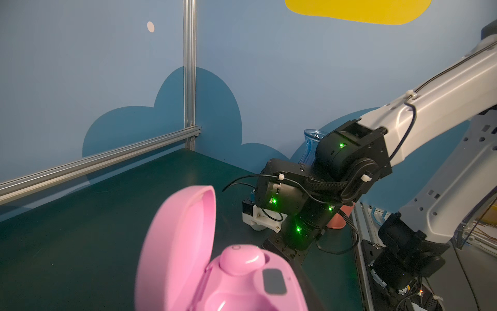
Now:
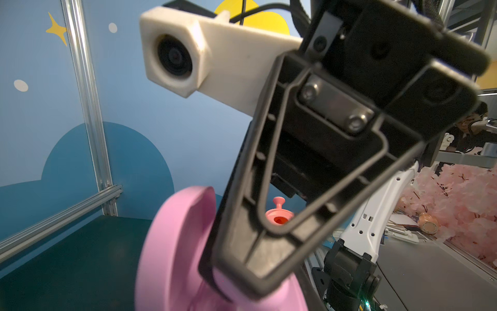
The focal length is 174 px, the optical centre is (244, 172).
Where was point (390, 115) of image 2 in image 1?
moved
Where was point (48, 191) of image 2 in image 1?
[155, 117]
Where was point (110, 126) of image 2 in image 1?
[201, 72]
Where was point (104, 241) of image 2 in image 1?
[185, 166]
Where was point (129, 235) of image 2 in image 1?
[202, 167]
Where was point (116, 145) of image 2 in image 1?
[203, 90]
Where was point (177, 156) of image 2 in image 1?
[250, 108]
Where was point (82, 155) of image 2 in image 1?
[178, 94]
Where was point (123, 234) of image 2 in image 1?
[198, 165]
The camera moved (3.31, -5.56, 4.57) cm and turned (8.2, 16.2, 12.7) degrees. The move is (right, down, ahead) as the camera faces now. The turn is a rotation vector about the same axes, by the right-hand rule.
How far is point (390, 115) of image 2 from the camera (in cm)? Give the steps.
In image 1: it moved, so can't triangulate
Depth ≈ 6.8 cm
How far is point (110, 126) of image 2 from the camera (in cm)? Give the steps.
In image 1: (201, 72)
Lens distortion: small, but non-square pixels can throw off triangulation
Depth ≈ 59.3 cm
